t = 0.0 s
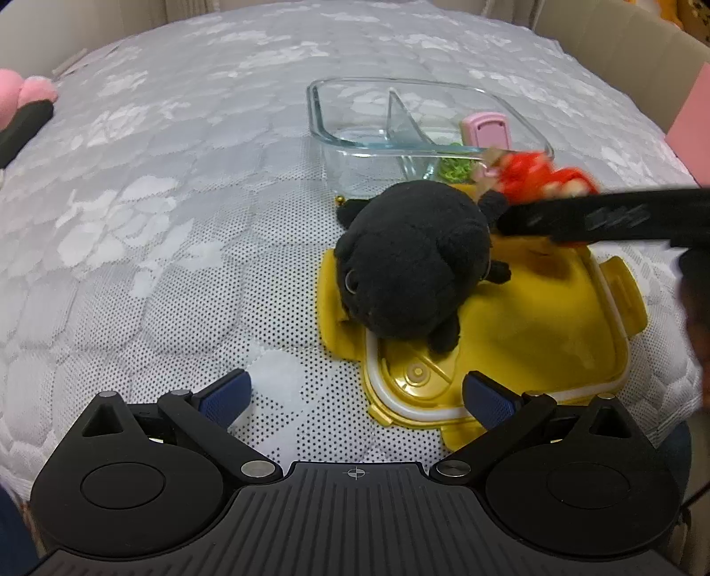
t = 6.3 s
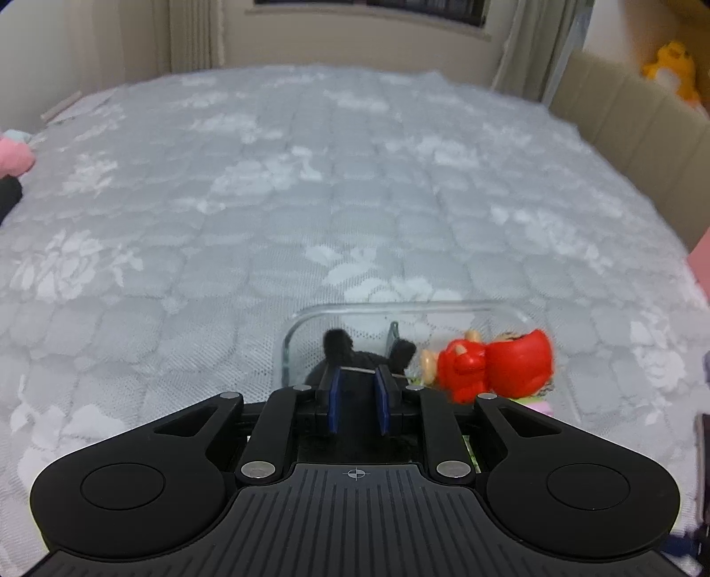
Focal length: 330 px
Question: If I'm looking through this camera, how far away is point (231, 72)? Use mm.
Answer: Point (231, 72) sits about 881 mm away.

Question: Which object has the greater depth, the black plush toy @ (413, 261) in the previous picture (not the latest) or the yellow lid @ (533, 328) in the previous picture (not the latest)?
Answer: That's the yellow lid.

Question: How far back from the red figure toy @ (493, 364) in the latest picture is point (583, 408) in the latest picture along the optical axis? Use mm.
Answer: I'd say 38 mm.

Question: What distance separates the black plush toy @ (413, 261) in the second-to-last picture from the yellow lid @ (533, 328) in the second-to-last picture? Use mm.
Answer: About 110 mm, straight-line.

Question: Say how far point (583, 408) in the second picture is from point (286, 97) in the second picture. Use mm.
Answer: approx 806 mm

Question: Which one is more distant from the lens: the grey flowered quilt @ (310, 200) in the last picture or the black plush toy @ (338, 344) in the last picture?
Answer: The grey flowered quilt.

